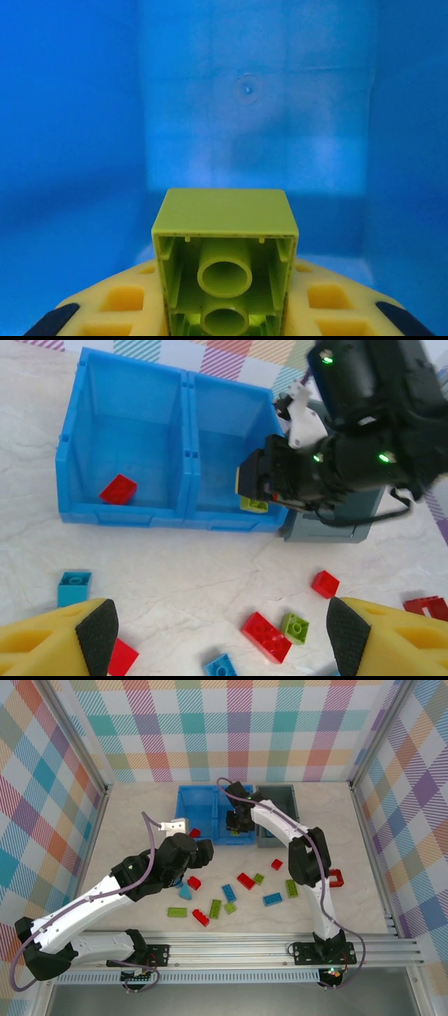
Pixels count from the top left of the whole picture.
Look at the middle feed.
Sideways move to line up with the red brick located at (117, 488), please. Left by 14.6 cm
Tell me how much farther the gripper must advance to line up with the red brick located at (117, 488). Approximately 29.7 cm
